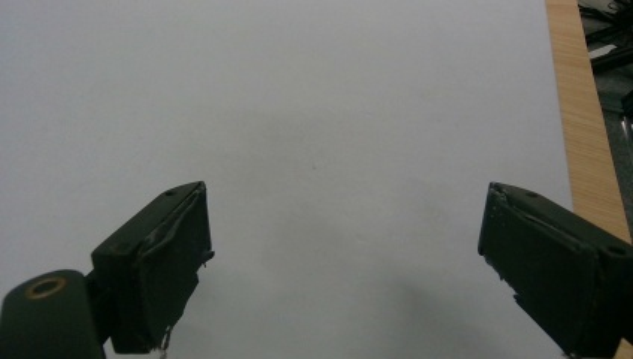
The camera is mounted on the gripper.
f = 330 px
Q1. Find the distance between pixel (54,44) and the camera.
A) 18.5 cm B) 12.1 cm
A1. A

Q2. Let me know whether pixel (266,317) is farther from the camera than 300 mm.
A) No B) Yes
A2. A

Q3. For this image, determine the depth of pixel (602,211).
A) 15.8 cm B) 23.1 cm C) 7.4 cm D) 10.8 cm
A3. A

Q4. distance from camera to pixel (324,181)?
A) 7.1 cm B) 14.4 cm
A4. B

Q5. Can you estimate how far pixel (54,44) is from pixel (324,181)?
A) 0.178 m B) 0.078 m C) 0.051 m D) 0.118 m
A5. A

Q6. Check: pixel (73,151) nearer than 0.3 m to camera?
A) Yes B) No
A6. A

